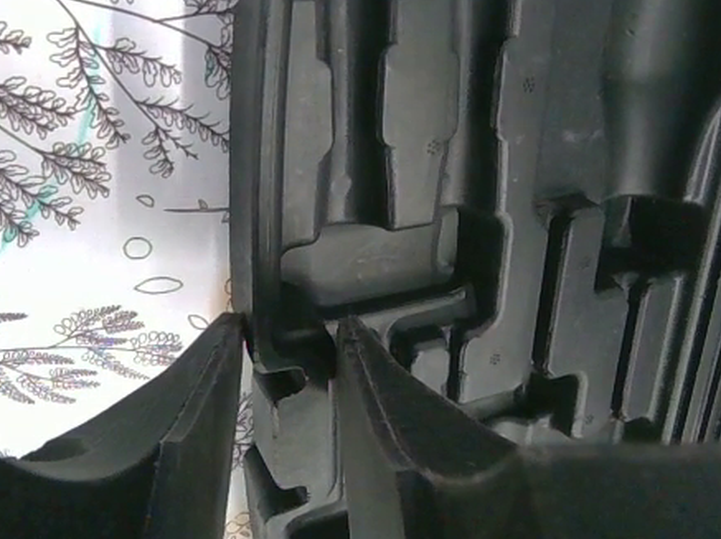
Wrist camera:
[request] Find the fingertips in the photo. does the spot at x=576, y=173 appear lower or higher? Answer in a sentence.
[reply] The spot at x=576, y=173 is higher in the photo.
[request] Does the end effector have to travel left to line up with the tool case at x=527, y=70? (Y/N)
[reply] N.
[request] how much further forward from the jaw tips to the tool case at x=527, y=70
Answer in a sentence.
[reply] The forward distance from the fingertips along the gripper's axis to the tool case at x=527, y=70 is 1.7 in.
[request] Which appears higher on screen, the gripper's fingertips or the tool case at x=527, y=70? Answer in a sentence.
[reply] In the image, the tool case at x=527, y=70 appears higher than the gripper's fingertips.
